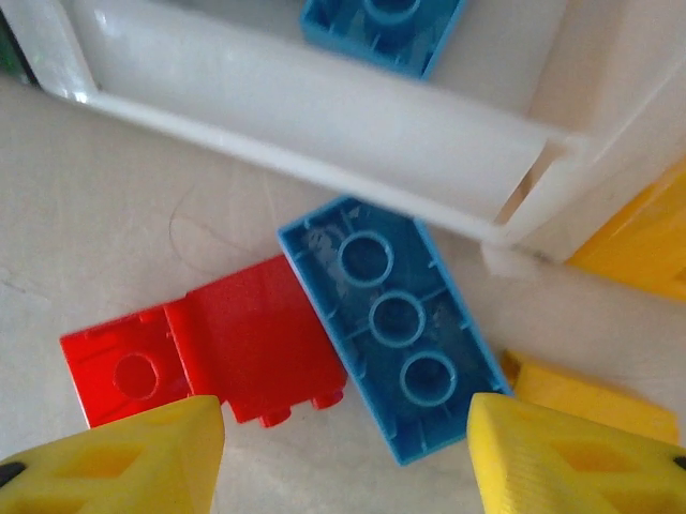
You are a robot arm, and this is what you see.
<question>If this photo were rotated 180 degrees, would the loose red brick at <214, 349> end up to the left or right of the loose blue brick at <390, 321>?</question>
<answer>Right</answer>
<question>Which side of the loose blue brick at <390, 321> needs a block so the loose red brick at <214, 349> can't slide sideways into it, left or right, from the camera's view?</question>
<answer>Left</answer>
